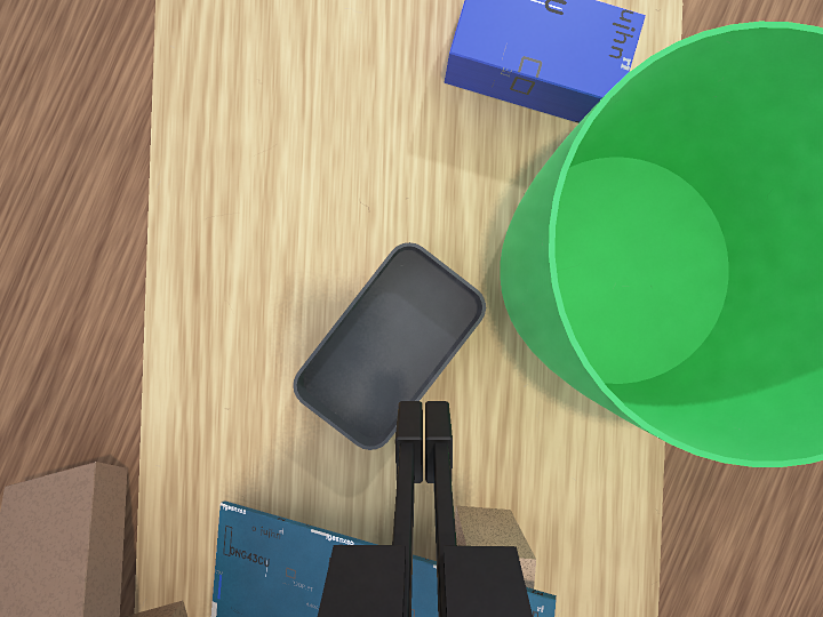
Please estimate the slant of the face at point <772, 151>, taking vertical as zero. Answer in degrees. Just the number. 3
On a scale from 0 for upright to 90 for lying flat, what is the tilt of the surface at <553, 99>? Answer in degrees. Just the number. 0
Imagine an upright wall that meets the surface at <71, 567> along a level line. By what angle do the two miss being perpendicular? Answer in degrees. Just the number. 28
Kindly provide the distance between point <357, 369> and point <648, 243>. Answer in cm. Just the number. 21
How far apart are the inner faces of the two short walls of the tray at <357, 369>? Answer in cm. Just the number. 12
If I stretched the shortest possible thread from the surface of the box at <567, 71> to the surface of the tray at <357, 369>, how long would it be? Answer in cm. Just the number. 11
